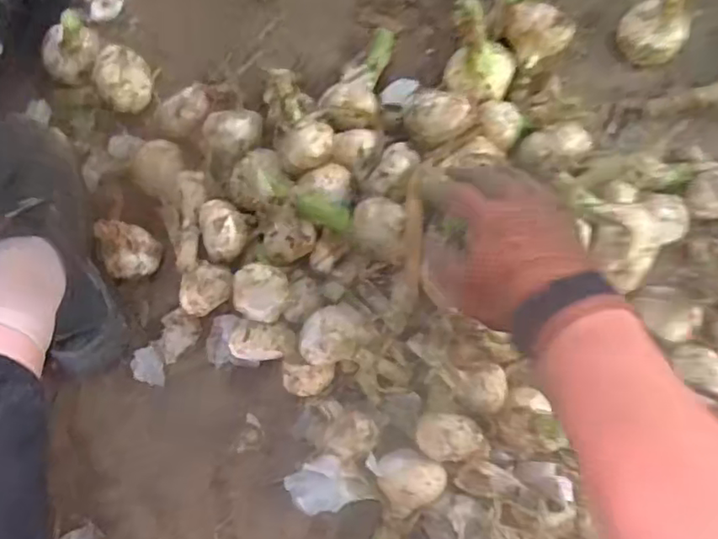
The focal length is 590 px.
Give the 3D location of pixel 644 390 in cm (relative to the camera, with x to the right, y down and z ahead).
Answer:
(13.9, 6.0, 30.5)

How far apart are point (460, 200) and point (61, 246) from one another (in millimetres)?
336

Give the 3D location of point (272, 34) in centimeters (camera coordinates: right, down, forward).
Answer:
(-9.1, -23.8, 62.3)

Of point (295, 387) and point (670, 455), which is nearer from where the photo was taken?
point (670, 455)

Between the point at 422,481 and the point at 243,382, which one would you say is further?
the point at 243,382

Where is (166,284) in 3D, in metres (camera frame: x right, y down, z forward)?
(-0.188, 0.014, 0.560)

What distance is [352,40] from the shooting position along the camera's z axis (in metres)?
0.615

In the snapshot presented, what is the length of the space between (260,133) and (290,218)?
3.67 inches

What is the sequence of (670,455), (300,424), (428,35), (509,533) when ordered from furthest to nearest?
(428,35) > (300,424) > (509,533) > (670,455)

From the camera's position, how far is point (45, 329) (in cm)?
45.6

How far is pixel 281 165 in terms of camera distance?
1.744ft

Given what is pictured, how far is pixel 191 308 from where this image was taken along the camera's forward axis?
511mm

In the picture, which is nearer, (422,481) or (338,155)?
(422,481)

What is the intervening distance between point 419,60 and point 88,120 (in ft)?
1.098

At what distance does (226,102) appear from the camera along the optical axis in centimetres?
59.9

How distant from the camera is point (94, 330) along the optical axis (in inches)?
19.98

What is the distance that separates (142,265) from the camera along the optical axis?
0.531m

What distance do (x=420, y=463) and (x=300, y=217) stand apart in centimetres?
23.1

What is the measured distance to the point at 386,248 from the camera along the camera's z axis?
503 millimetres

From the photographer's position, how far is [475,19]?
0.521 m

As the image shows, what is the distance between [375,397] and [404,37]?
0.349m

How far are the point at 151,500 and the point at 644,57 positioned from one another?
0.613 meters

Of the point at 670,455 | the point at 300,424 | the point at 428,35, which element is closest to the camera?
the point at 670,455
